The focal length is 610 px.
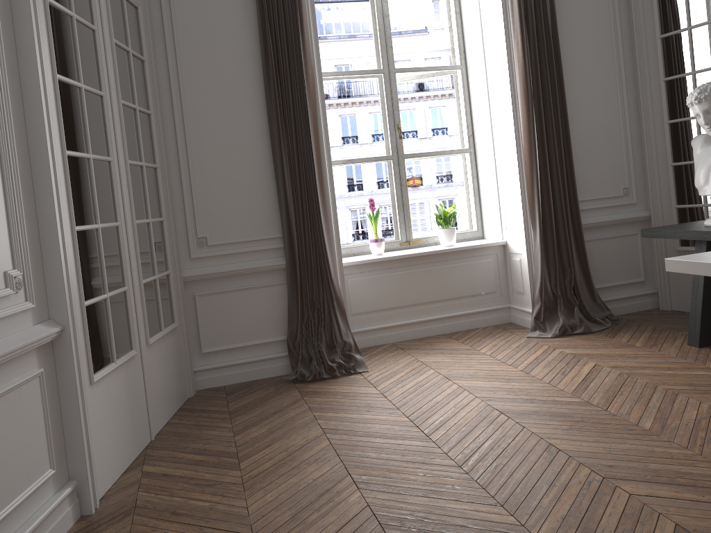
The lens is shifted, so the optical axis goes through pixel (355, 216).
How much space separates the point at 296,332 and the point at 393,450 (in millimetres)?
1517

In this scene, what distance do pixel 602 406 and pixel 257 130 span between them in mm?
2744

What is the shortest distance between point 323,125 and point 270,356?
1.66 metres

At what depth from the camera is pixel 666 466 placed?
2.40 metres

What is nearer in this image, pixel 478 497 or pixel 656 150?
pixel 478 497

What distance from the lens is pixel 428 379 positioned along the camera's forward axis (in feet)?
12.6

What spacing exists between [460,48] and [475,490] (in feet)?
13.0

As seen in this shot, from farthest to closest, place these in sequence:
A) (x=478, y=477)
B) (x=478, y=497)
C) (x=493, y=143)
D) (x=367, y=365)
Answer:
(x=493, y=143), (x=367, y=365), (x=478, y=477), (x=478, y=497)

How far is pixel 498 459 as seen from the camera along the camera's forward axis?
103 inches

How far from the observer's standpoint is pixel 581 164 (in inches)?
194

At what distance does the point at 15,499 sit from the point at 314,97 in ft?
9.59

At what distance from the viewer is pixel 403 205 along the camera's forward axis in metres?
5.26

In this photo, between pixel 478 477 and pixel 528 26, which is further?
pixel 528 26

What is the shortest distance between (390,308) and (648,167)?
238cm

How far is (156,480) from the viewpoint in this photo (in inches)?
109

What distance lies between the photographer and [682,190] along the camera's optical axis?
4.77 m

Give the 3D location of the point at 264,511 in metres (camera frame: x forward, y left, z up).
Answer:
(2.39, 0.36, -1.15)

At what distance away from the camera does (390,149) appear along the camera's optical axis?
17.5ft

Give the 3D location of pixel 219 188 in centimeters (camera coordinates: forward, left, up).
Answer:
(420, 93, 19)

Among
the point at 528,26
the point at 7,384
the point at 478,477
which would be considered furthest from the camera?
the point at 528,26

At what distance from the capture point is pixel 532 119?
4.66 metres

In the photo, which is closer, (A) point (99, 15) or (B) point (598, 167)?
(A) point (99, 15)

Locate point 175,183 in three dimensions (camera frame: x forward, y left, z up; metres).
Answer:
(4.13, 1.21, 0.22)
